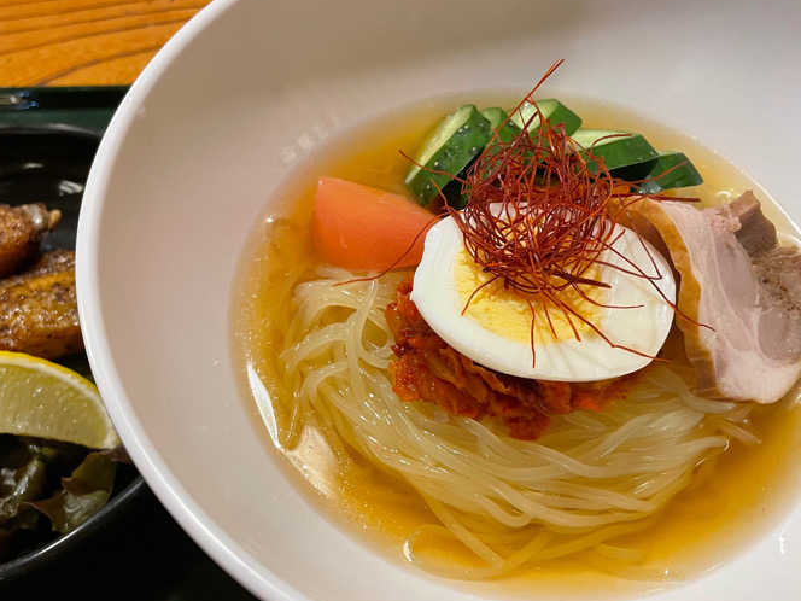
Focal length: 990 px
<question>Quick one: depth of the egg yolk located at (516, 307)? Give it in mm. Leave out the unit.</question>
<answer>211</answer>
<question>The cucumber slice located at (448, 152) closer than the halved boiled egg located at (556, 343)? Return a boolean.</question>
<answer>false</answer>
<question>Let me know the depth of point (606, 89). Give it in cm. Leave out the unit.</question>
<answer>26.8</answer>
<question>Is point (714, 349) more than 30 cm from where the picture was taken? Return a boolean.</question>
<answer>false</answer>
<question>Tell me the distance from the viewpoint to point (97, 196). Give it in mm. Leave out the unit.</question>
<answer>195</answer>
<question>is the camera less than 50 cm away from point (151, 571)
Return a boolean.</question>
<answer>true</answer>
